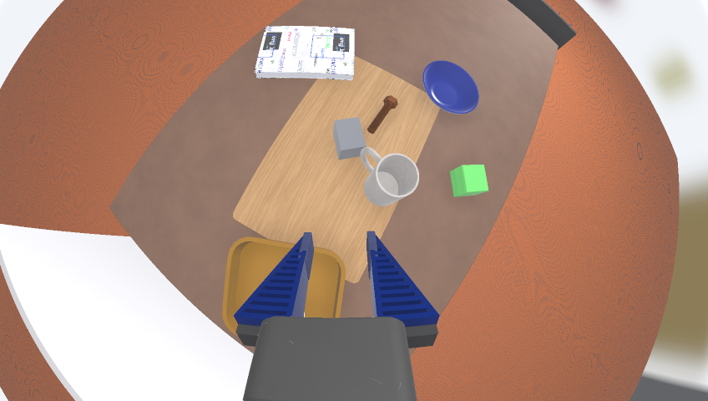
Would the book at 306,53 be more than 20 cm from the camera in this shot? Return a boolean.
True
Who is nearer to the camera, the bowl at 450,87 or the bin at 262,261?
bin
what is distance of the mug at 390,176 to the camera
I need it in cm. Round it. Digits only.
48
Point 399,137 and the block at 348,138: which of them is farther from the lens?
point 399,137
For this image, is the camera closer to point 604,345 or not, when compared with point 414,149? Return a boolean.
False
